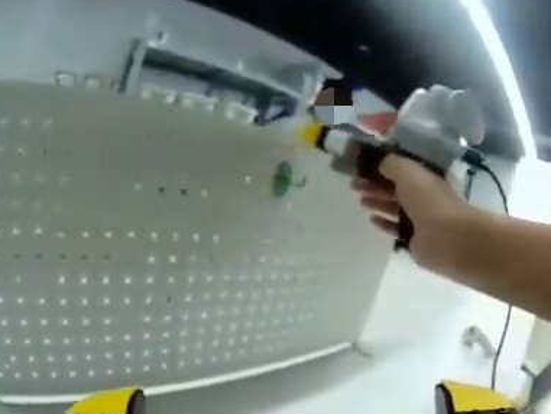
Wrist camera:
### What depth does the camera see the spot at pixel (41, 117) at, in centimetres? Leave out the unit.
22

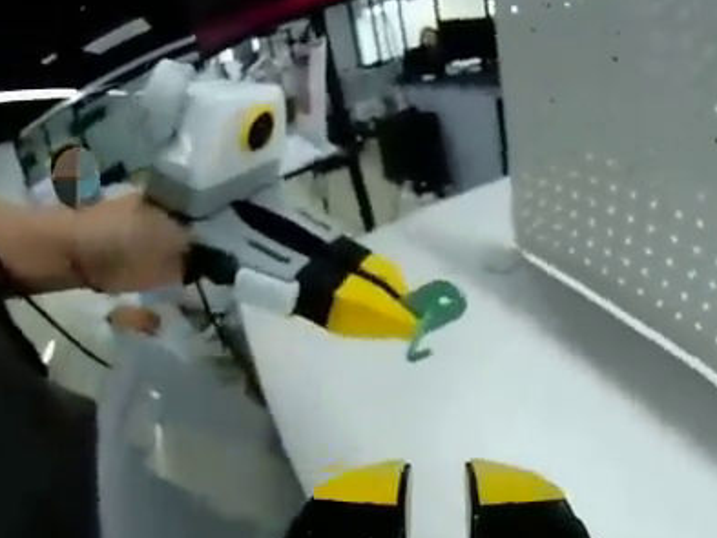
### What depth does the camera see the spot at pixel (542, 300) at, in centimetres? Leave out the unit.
43

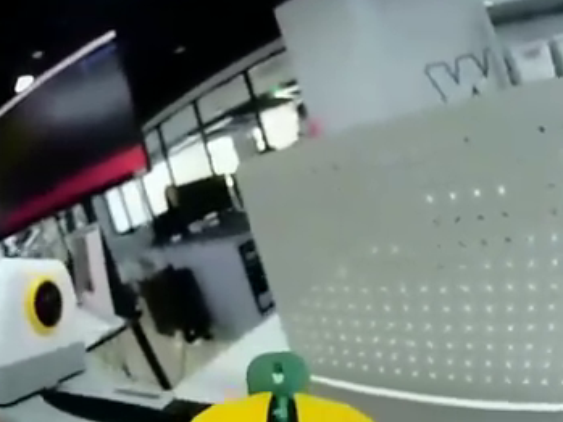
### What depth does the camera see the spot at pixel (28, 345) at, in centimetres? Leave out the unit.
11

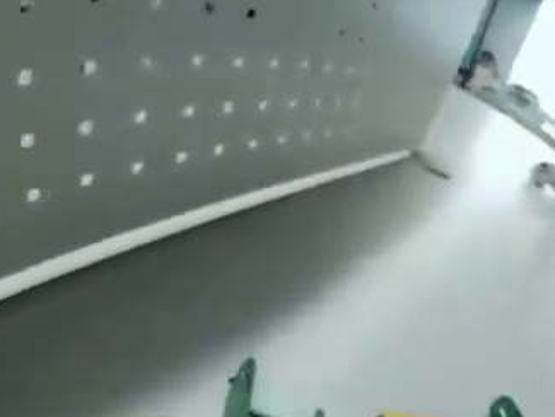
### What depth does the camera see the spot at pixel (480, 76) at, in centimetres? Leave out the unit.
303

